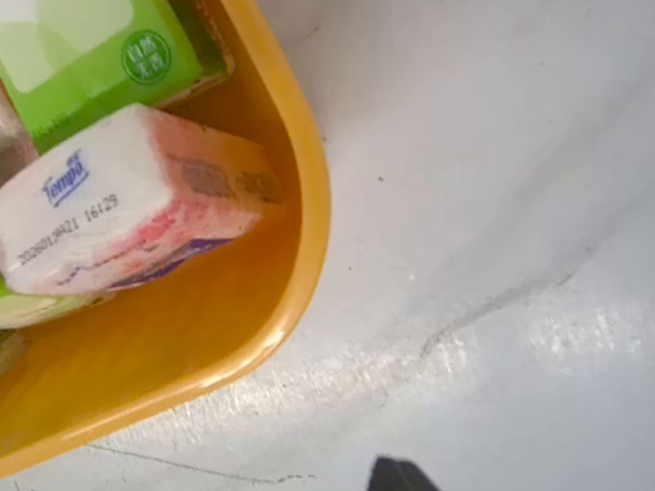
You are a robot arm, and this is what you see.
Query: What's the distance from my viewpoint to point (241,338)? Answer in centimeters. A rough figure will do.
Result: About 16 centimeters.
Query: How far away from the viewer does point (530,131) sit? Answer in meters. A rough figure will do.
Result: Roughly 0.20 meters from the viewpoint.
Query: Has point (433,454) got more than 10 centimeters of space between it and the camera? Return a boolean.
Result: True
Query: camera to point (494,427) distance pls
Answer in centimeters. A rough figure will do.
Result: About 23 centimeters.
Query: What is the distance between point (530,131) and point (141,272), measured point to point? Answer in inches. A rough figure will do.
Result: Just about 4 inches.
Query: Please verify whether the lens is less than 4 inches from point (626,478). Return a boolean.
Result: False
